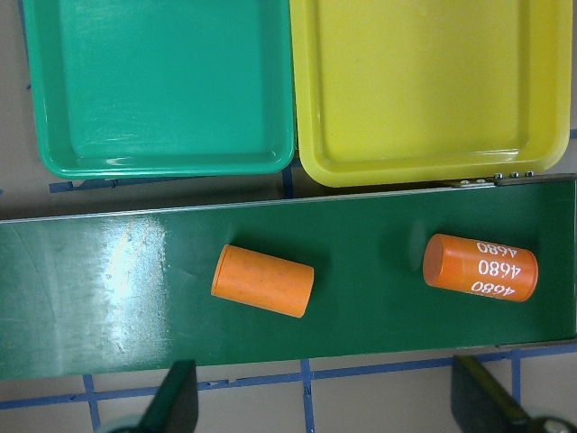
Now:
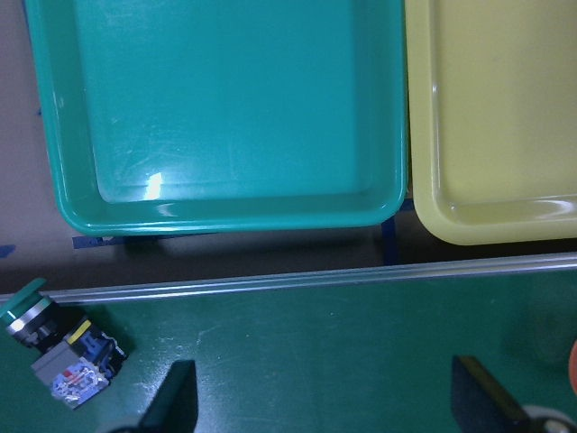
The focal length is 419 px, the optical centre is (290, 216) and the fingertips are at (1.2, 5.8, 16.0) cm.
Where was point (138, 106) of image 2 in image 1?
[104, 85]
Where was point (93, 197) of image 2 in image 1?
[67, 150]
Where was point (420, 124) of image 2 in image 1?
[302, 103]
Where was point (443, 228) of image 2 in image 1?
[321, 175]
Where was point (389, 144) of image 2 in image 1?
[283, 118]
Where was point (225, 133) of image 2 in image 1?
[168, 108]
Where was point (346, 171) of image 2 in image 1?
[256, 137]
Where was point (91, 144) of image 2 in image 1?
[67, 111]
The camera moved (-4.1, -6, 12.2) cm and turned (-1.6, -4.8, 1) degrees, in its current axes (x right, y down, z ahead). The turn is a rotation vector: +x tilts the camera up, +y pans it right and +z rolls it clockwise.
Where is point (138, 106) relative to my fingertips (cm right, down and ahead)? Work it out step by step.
Same point in image 1: (104, 85)
Lens distortion: small
Without the rotation = (104, 85) rotated by (1.6, 4.8, -1) degrees = (141, 79)
Parallax in y = 79 - 106 = -27 px
Pixels from centre = 79 - 216 = -137 px
Depth = (focal length * move down - pixels from centre * move ahead) / parallax = (419 * (-6) - (-137) * 12.2) / (-27) = (-2514 - (-1671.4)) / (-27) = -842.6 / (-27) = 31.2 cm
Right of the camera = (x - centre x) * depth / focal length = (138 - 290) * 31.2 / 419 = -11.3 cm
Down from the camera = (y - centre y) * depth / focal length = (106 - 216) * 31.2 / 419 = -8.2 cm
From the fingertips = (right, down, depth) - fingertips = (-11.3, -8.2, 31.2) - (1.2, 5.8, 16.0) = (-12.5, -14.0, 15.2) cm
Between the fingers? no
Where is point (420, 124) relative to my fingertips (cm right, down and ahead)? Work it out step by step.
Same point in image 1: (302, 103)
Lens distortion: small
Without the rotation = (302, 103) rotated by (1.6, 4.8, -1) degrees = (335, 89)
Parallax in x = 335 - 420 = -85 px
Pixels from centre = 335 - 290 = 45 px
Depth = (focal length * move right - pixels from centre * move ahead) / parallax = (419 * (-4.1) - 45 * 12.2) / (-85) = (-1717.9 - 549) / (-85) = -2266.9 / (-85) = 26.7 cm
Right of the camera = (x - centre x) * depth / focal length = (420 - 290) * 26.7 / 419 = 8.3 cm
Down from the camera = (y - centre y) * depth / focal length = (124 - 216) * 26.7 / 419 = -5.9 cm
From the fingertips = (right, down, depth) - fingertips = (8.3, -5.9, 26.7) - (1.2, 5.8, 16.0) = (7.1, -11.7, 10.7) cm
Between the fingers? no
